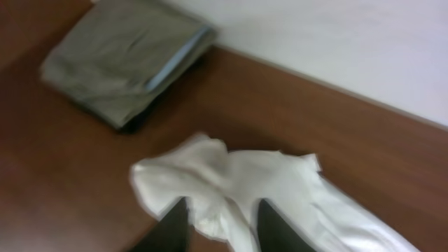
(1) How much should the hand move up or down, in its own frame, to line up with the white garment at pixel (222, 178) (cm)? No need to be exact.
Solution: 15 down
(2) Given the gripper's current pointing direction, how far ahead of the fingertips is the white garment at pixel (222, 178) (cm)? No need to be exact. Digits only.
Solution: 21
